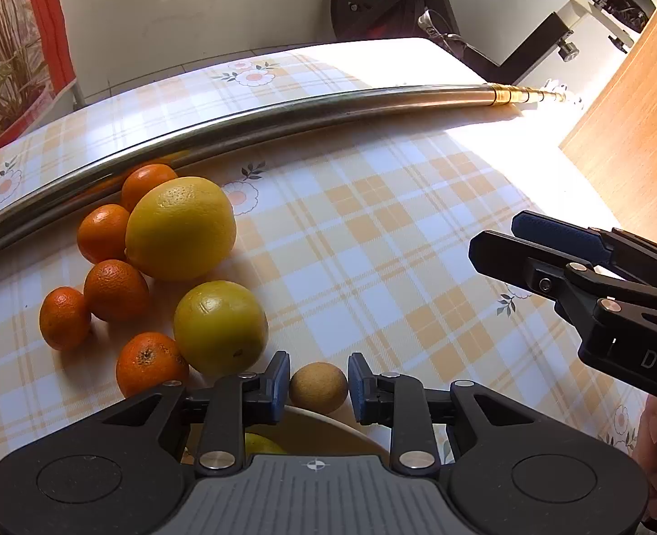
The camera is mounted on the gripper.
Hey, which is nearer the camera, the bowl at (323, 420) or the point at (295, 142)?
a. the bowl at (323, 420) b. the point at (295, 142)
a
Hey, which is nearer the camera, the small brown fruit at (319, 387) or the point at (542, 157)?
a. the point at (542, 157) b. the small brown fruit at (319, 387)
b
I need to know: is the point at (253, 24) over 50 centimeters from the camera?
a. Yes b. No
a
